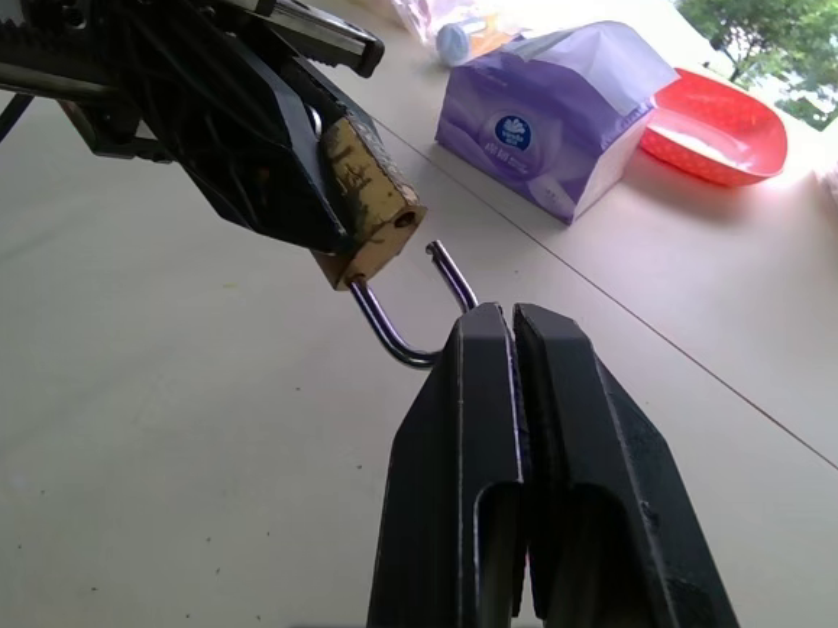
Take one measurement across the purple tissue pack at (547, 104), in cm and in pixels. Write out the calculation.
Actual size ≈ 12.6 cm
Edge pixels: (501, 179), (598, 23)
Size in pixels = √((598 − 501)² + (179 − 23)²) = 184 px
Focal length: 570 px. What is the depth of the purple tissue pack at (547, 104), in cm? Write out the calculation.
Depth = focal length × actual size / size in pixels = 570 × 12.6 / 184 = 39.0 cm
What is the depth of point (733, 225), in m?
0.439
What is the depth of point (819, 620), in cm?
24.5
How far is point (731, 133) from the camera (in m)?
0.543
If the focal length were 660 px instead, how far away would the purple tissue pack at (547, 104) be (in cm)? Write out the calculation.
Depth = focal length × actual size / size in pixels = 660 × 12.6 / 184 = 45.2 cm
